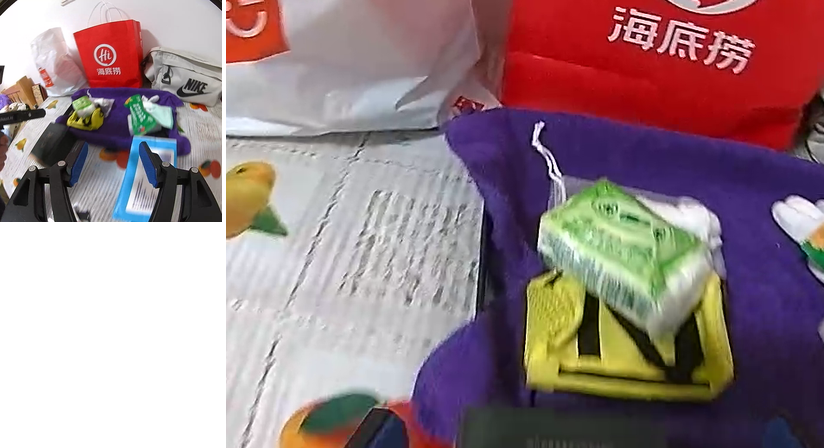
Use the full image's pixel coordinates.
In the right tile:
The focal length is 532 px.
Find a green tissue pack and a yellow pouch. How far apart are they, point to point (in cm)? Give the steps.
Green tissue pack: pixel (623, 259), depth ~ 23.5 cm
Yellow pouch: pixel (627, 358), depth ~ 25.1 cm
Offset across the image ~ 4.7 cm
Depth offset = 25.1 - 23.5 = 1.6 cm
Straight-line distance = sqrt(offset across the image**2 + depth offset**2) = sqrt(4.7**2 + 1.6**2) = 5.0 cm
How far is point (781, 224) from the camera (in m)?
0.359
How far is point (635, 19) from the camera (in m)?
0.315
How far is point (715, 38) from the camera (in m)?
0.321
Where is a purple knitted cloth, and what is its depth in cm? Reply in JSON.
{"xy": [759, 211], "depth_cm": 36.8}
